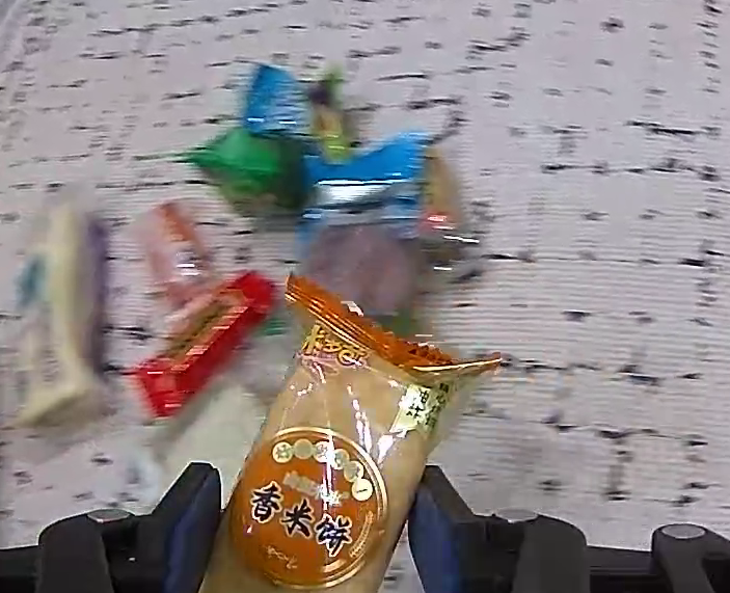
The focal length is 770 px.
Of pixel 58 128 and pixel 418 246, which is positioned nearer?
pixel 418 246

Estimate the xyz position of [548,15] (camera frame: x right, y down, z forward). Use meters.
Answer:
(0.086, -0.129, 0.335)

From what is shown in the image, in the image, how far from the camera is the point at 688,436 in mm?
225

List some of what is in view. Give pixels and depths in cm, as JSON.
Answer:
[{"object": "orange rice cracker packet", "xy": [335, 494], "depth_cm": 12.2}, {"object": "red bar", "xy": [206, 343], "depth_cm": 30.4}]

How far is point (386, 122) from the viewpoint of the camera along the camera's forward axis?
341mm

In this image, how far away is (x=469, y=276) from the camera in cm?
28.0

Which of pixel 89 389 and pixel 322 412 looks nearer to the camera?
pixel 322 412

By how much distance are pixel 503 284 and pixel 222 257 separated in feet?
0.44

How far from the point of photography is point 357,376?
131mm

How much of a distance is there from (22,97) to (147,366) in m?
0.28

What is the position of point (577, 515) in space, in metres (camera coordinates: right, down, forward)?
(0.066, 0.067, 0.226)

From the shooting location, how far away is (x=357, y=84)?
1.189ft

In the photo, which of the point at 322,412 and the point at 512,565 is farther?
the point at 322,412

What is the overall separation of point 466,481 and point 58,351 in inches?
7.39

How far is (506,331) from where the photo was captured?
266mm

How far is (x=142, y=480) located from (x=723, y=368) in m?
0.23

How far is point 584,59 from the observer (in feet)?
1.03

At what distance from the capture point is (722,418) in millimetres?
224
